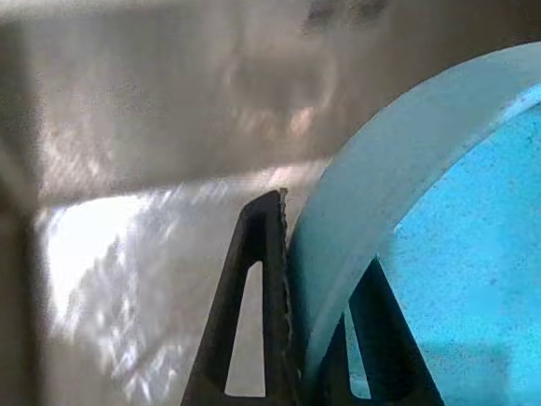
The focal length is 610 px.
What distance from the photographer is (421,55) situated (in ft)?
1.43

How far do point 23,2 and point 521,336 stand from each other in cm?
28.4

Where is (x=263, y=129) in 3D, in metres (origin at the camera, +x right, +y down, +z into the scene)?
(-0.006, -0.055, 0.467)

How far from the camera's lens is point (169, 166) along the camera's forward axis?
0.48m

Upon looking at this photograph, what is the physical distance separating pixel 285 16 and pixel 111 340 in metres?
0.27

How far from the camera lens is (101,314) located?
1.515ft

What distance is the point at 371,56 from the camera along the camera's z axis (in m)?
0.42

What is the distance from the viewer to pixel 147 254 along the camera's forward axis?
487 mm

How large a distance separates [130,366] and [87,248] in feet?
0.34

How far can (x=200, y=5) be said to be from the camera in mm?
346

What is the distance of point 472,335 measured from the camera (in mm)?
194

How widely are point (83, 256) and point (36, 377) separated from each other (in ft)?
0.34

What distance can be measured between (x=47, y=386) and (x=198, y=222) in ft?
0.58

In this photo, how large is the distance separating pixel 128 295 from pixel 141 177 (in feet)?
0.31

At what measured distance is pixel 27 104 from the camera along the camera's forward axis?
0.38 m

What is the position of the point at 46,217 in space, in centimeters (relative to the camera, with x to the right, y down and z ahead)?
(-18.5, 1.2, 48.7)

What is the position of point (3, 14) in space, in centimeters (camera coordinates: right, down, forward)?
(-14.1, -9.9, 31.5)

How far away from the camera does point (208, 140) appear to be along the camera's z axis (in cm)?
46.1
